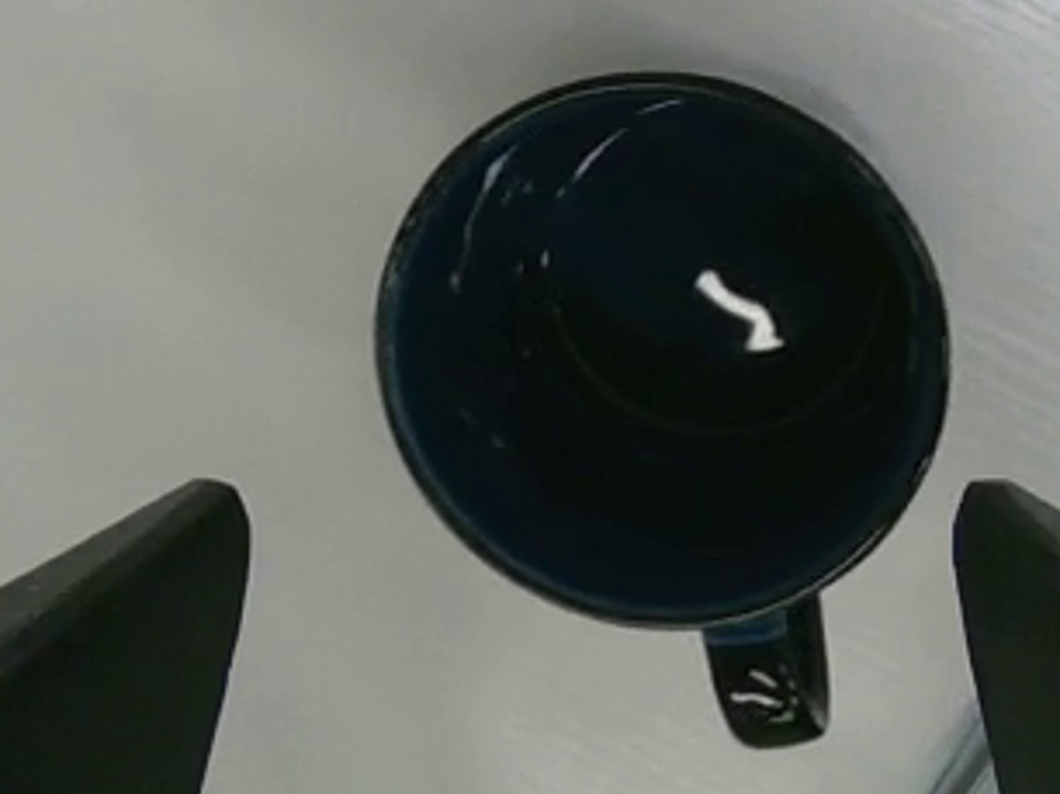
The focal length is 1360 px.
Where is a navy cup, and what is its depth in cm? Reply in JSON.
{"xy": [666, 344], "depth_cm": 29.5}
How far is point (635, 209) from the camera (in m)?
0.288
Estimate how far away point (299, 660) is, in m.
0.331
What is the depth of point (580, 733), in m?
0.323
